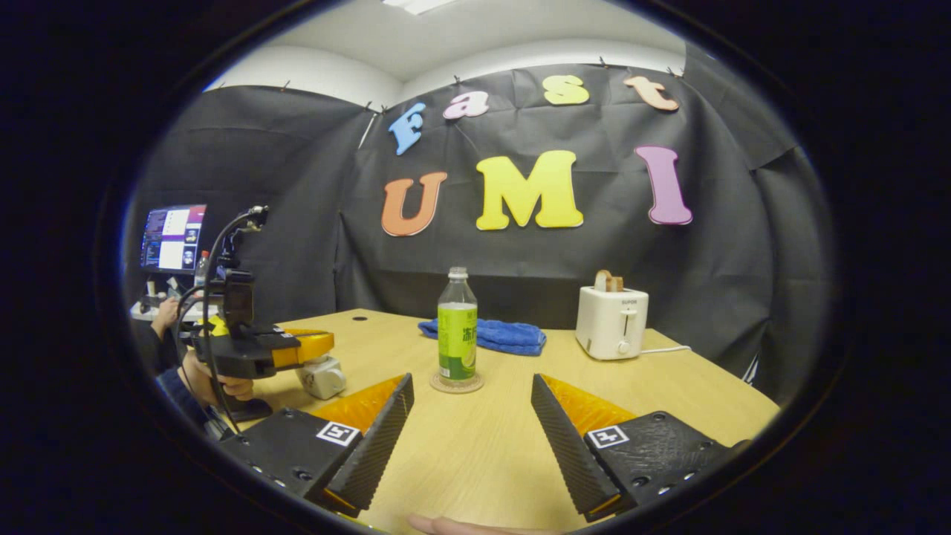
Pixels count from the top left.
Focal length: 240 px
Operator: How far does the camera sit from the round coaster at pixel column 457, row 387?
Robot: 34.0 cm.
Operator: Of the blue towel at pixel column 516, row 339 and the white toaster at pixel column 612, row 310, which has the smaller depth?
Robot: The white toaster.
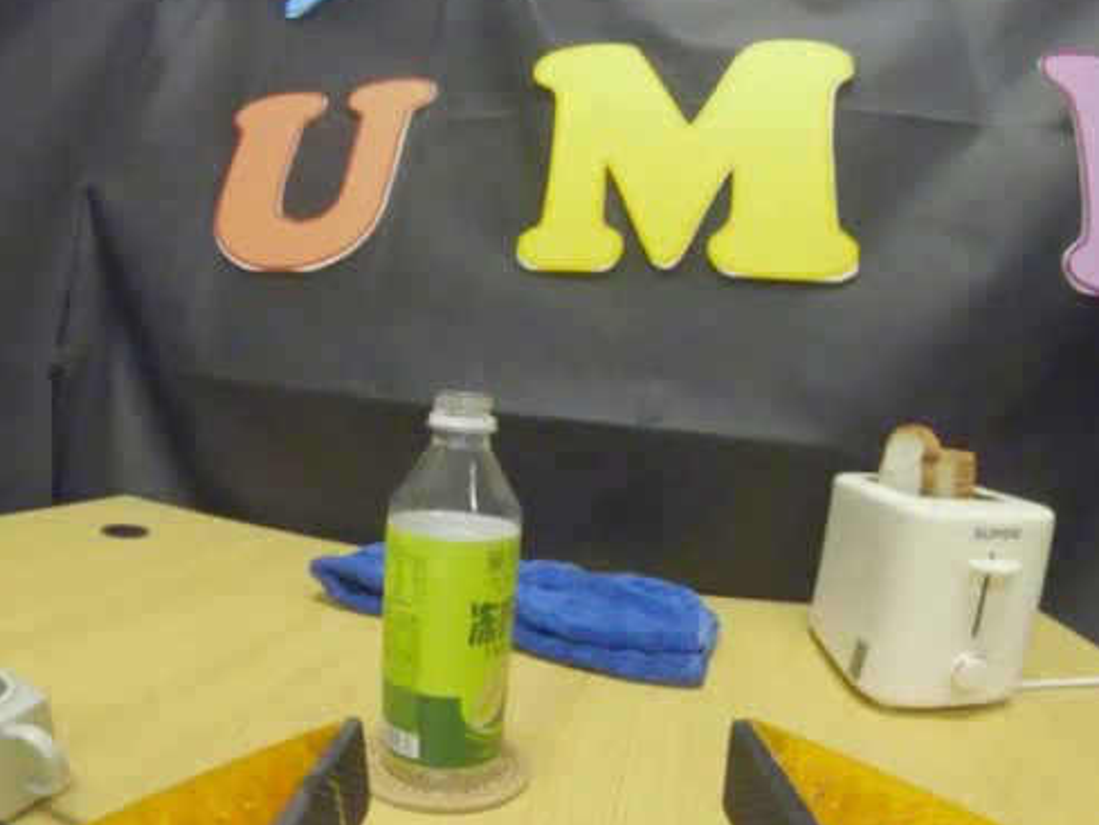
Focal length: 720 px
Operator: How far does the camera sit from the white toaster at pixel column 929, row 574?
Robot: 40.5 cm.
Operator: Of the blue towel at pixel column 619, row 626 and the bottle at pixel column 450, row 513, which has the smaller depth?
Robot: The bottle.
